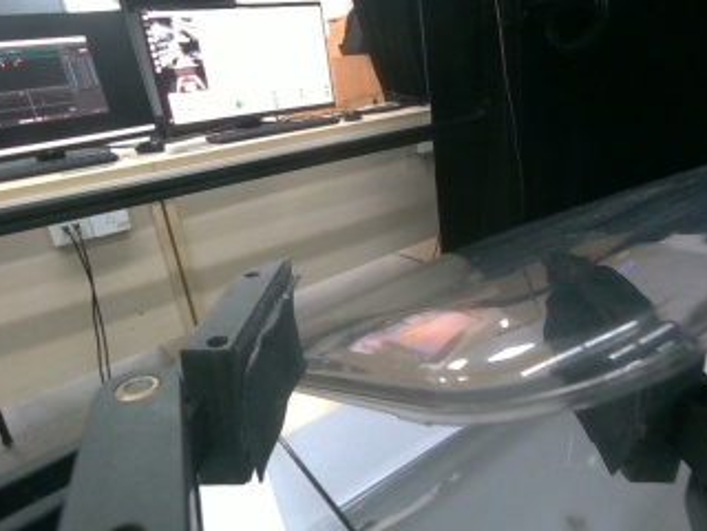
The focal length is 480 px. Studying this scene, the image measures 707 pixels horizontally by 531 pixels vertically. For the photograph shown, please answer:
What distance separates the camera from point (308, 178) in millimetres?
1495

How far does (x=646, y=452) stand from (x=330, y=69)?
5.974ft

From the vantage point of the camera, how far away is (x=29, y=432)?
57.18 inches

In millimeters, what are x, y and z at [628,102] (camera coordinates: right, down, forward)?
(656, -387, 1109)

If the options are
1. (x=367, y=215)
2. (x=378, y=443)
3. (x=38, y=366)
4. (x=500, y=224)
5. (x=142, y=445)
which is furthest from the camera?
(x=367, y=215)

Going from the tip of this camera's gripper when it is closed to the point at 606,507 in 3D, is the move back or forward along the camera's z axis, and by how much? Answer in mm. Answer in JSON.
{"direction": "forward", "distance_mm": 107}

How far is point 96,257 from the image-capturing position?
3.934 feet

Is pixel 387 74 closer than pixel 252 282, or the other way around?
pixel 252 282

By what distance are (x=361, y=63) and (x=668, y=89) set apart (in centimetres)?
126.3

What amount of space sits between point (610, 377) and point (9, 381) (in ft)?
4.638

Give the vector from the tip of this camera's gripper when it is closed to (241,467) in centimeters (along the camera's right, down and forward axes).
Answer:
(-3.3, 2.6, -3.2)

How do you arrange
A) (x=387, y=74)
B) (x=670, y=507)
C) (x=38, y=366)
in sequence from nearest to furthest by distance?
(x=670, y=507)
(x=38, y=366)
(x=387, y=74)

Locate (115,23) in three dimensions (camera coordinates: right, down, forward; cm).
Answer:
(-67.7, -69.1, 139.2)

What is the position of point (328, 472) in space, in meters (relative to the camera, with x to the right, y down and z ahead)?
(-0.014, 0.114, 0.265)

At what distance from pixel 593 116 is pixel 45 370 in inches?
59.41

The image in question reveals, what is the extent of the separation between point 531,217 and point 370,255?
22.34 inches

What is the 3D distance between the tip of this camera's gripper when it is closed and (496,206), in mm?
1379

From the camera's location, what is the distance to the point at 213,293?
4.686ft

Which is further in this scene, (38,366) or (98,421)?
(38,366)

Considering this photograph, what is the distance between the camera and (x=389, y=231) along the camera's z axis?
1726 millimetres

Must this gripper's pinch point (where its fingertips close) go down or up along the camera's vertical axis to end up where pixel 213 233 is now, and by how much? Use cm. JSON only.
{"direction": "up", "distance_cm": 9.9}

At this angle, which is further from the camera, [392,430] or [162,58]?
[162,58]

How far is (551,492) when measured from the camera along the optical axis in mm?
232

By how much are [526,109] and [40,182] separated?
1.222 metres

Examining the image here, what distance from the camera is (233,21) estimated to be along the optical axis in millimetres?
1535

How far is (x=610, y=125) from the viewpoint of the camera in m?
1.162

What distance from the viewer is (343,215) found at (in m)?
1.602
